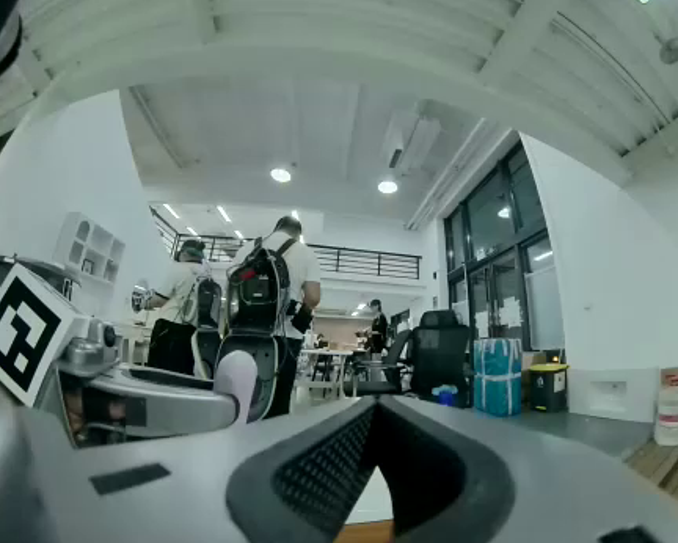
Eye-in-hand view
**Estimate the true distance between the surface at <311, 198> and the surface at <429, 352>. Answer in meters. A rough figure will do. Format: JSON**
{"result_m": 5.5}

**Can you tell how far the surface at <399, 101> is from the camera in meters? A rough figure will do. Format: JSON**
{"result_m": 3.8}

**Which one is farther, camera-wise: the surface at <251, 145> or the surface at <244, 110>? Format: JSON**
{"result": "surface at <251, 145>"}

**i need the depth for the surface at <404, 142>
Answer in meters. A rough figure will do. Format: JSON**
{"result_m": 4.5}

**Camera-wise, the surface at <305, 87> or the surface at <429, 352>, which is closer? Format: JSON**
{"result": "surface at <429, 352>"}

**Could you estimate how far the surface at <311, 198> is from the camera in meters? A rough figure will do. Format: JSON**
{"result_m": 6.4}

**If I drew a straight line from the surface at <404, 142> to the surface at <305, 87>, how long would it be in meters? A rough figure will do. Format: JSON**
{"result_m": 2.2}

